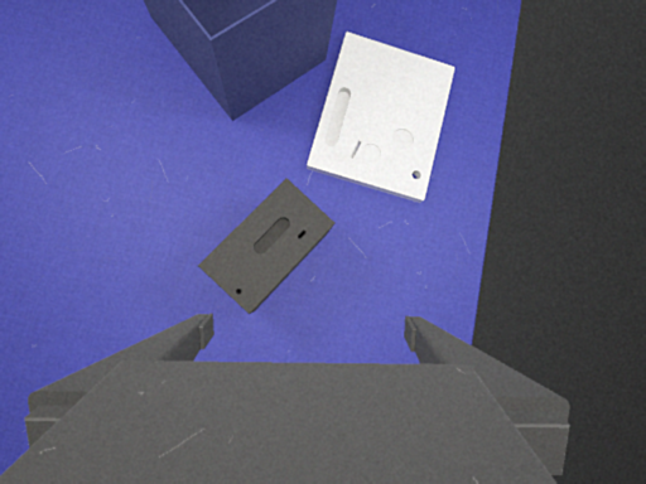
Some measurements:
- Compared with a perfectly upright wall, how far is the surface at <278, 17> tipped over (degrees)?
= 0
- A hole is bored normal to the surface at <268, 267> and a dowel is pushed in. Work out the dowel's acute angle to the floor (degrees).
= 90
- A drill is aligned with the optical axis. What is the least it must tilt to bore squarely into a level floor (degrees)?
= 11
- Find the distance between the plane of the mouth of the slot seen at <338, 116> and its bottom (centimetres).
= 1
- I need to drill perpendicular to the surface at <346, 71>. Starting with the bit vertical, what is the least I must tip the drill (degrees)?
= 0
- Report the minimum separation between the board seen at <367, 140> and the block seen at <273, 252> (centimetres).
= 4
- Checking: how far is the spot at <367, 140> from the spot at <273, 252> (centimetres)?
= 19
